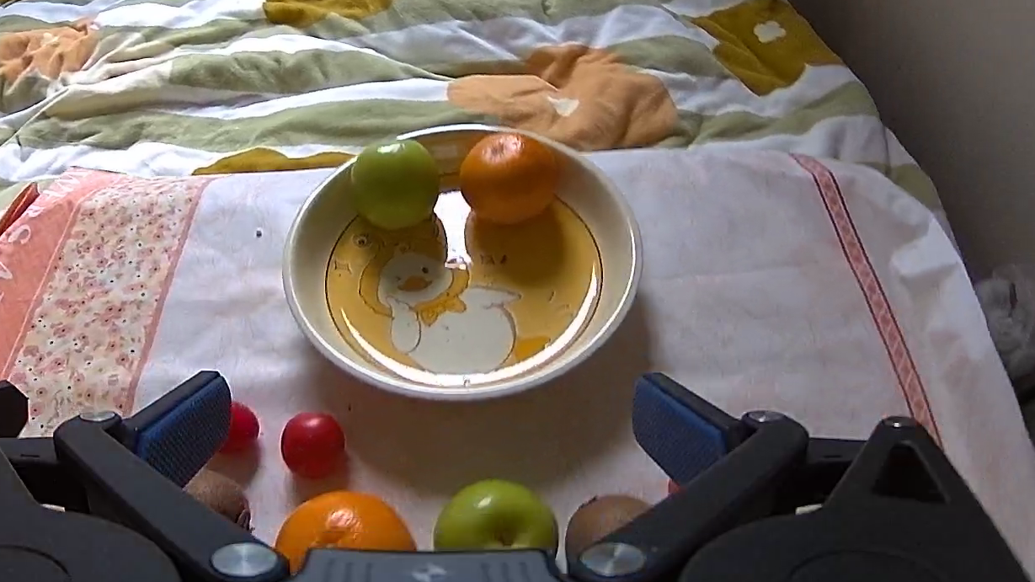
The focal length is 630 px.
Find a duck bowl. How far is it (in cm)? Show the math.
Pixel: (456, 306)
Endpoints: (283, 262), (640, 262)
Size in pixels = 640 - 283 = 357 px
Real size ≈ 19.6 cm
Distance = focal length * real size / size in pixels = 630 * 19.6 / 357 = 34.6 cm
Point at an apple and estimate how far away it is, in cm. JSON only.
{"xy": [493, 511], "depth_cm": 22.9}
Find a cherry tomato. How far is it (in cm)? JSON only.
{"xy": [312, 439], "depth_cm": 28.4}
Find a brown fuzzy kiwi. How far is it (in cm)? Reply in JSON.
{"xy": [601, 515], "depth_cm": 23.7}
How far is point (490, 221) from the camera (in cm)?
37.6
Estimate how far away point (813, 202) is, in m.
0.38
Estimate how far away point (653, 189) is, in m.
0.41
